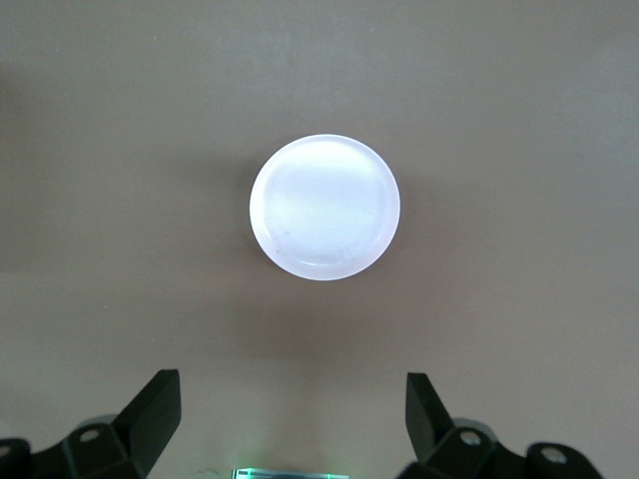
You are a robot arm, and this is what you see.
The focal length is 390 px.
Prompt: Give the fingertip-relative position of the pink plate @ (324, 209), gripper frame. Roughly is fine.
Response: Right by 1 in; up by 2 in; forward by 13 in

